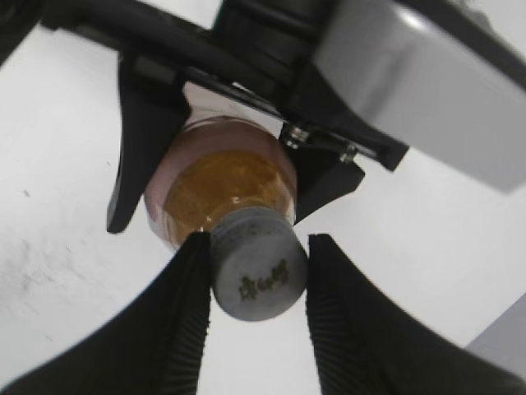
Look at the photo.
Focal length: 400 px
how far away is the bottle from the gripper's fingertips in x, y and z? use cm and camera axes x right, y down, z forward, measuring from the fingertips.
(-1.2, -2.6, 0.9)
